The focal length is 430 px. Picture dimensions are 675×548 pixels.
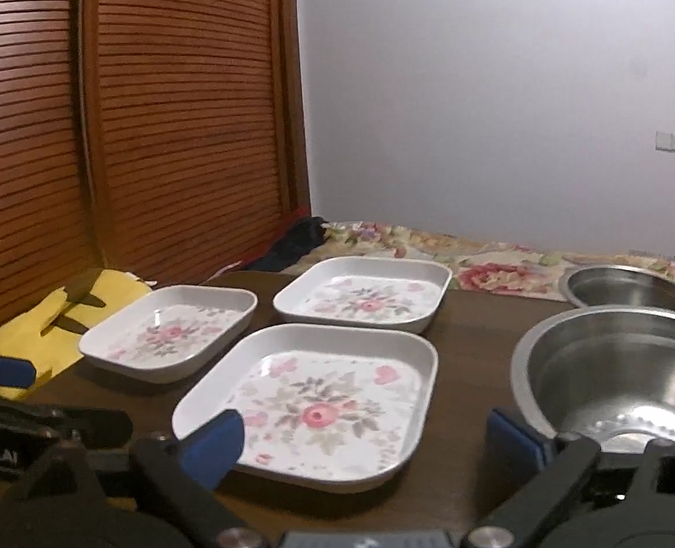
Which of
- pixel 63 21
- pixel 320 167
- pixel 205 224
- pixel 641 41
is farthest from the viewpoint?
pixel 320 167

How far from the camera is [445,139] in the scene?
6.871 ft

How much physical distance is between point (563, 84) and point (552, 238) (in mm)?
799

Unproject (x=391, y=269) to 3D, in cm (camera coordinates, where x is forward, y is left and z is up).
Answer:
(47.2, -5.9, 0.5)

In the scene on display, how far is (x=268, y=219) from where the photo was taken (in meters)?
1.405

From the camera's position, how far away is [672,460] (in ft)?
0.214

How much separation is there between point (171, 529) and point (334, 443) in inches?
7.28

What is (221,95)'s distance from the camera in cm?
112.5

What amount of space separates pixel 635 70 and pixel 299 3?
6.145ft

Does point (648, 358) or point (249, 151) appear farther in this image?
point (249, 151)

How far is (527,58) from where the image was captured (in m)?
1.760

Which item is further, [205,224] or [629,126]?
[629,126]

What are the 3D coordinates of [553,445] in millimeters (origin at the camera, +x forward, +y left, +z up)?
(87, -51, -40)

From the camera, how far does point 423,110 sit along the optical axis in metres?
2.098

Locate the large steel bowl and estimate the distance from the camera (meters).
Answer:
[661,397], 0.213 meters

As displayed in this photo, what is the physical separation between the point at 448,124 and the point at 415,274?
1.843 metres

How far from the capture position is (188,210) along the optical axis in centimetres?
107.3

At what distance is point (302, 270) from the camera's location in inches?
47.74
